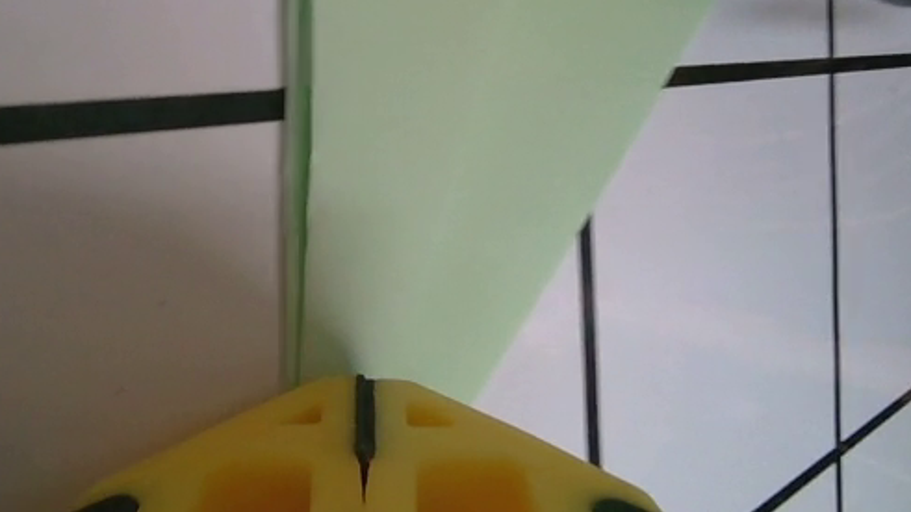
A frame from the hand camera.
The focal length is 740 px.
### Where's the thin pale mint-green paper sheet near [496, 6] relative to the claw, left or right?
right

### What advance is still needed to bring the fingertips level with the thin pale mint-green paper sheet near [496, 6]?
1.6 in

